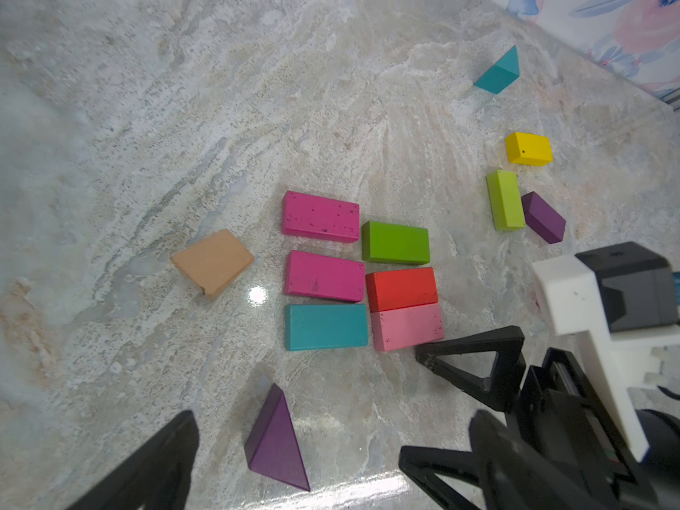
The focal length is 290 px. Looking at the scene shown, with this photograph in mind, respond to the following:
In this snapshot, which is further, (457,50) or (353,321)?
(457,50)

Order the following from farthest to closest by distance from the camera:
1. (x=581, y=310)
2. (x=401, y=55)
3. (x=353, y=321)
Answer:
(x=401, y=55) > (x=353, y=321) > (x=581, y=310)

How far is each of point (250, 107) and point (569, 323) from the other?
0.810 feet

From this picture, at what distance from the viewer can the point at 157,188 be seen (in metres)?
0.191

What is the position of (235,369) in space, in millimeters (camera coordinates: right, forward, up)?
(-71, 189, -72)

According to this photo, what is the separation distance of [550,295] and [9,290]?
28.3 centimetres

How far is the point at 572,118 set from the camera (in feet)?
1.381

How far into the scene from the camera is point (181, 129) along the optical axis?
8.07 inches

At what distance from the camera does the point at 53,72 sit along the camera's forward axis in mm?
181

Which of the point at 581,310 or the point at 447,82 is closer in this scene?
the point at 581,310

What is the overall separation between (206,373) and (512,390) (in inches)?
8.95

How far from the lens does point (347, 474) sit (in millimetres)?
205

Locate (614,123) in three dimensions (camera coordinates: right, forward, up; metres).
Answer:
(0.439, 0.468, 0.198)

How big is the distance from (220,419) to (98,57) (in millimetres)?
241

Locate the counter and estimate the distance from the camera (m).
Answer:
[110,132], 0.187 m

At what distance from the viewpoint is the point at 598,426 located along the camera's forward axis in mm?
149

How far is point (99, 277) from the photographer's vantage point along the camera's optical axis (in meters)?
0.170

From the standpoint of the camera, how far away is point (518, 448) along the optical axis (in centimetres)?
7.4
